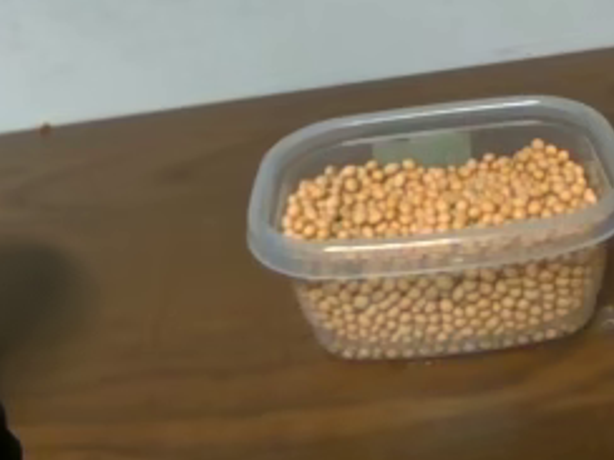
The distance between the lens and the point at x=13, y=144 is 63.8 cm.
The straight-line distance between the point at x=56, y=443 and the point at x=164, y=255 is 13.5 cm.
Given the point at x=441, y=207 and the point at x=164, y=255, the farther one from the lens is the point at x=164, y=255.
